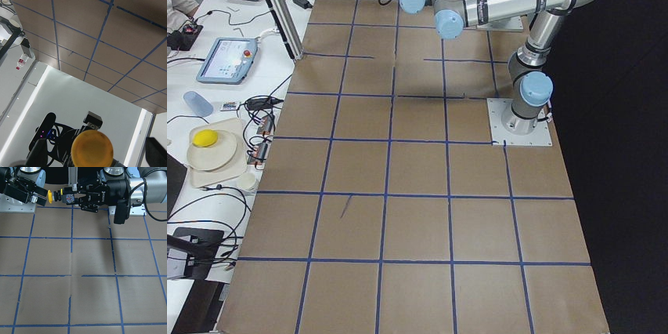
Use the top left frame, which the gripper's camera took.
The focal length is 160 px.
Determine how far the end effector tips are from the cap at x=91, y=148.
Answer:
Something like 0.3 in.
